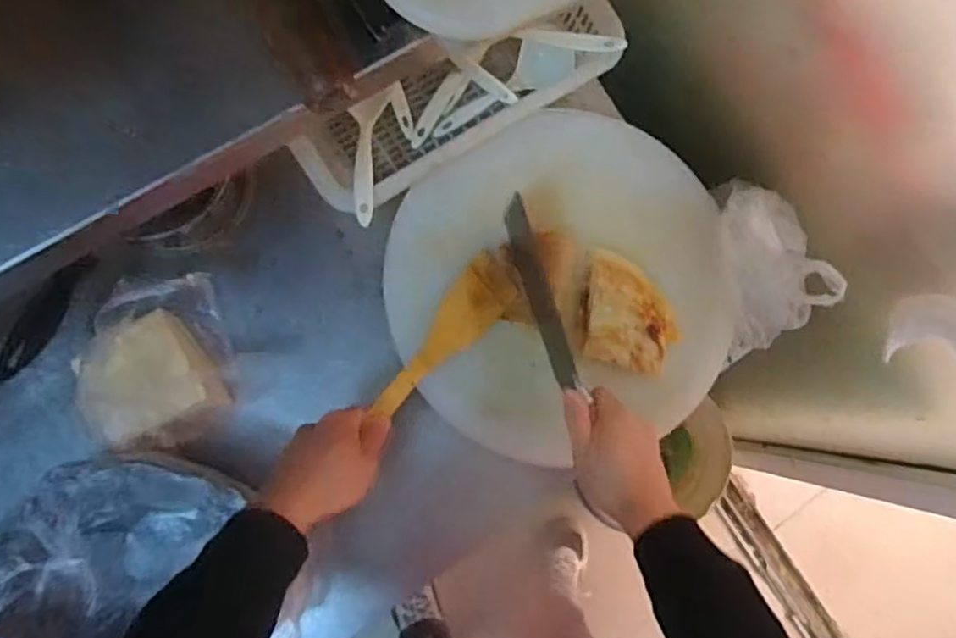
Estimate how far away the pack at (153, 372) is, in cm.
62.1
